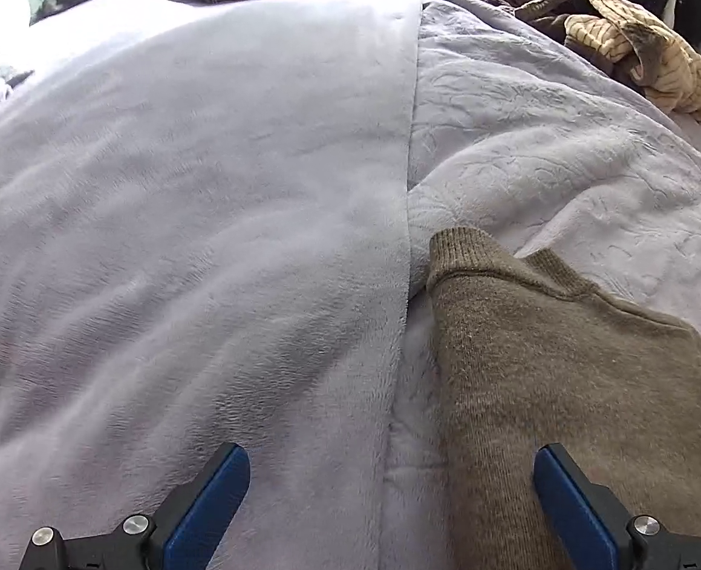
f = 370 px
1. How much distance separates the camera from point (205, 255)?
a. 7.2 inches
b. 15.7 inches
a
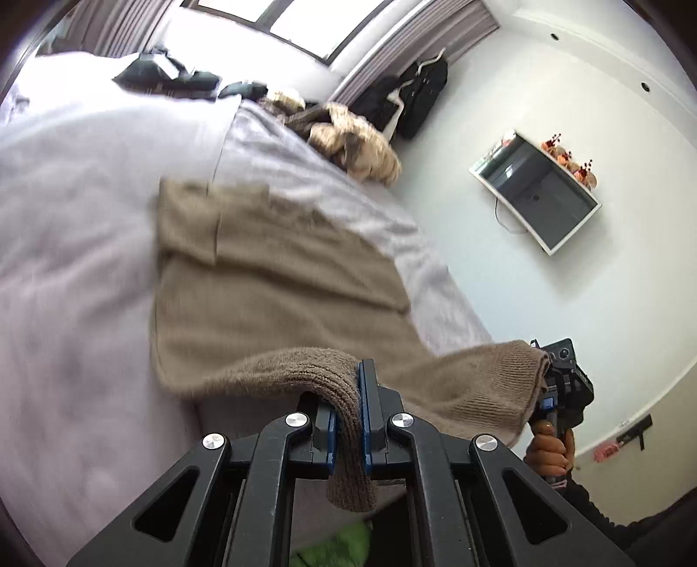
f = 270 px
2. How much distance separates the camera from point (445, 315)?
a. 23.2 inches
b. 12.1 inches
a
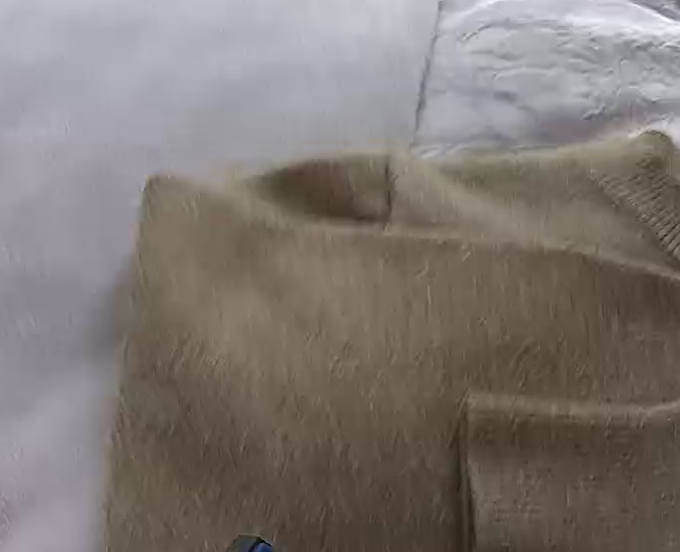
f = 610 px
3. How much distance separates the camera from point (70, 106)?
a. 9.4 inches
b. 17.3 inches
a
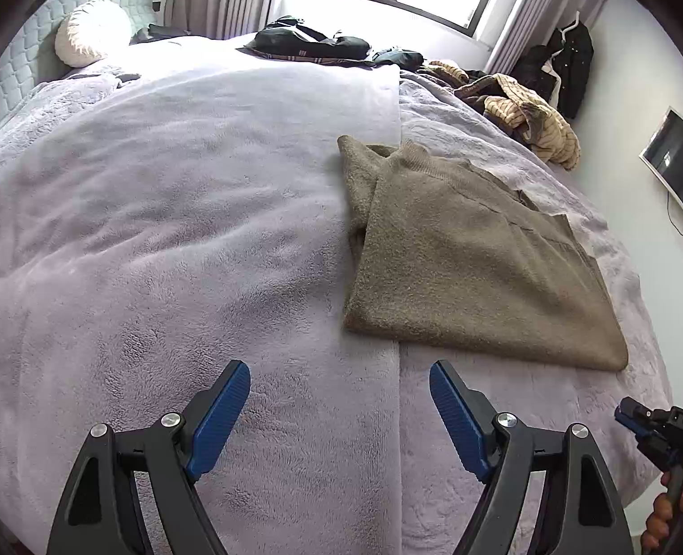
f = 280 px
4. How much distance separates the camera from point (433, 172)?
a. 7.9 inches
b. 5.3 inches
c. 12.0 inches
c
